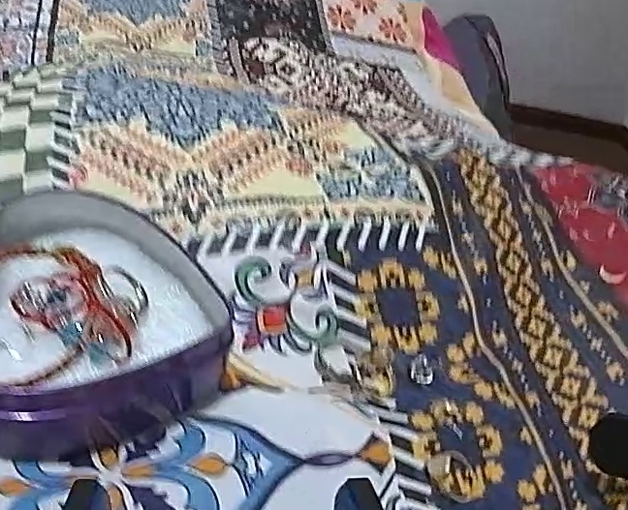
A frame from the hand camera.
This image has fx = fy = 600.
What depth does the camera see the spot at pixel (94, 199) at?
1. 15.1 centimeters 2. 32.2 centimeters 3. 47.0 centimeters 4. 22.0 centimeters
4
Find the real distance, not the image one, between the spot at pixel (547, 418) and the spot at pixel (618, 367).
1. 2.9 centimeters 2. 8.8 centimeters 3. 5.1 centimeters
3
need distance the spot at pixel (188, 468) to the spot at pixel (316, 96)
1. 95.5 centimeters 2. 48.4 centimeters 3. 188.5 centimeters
2
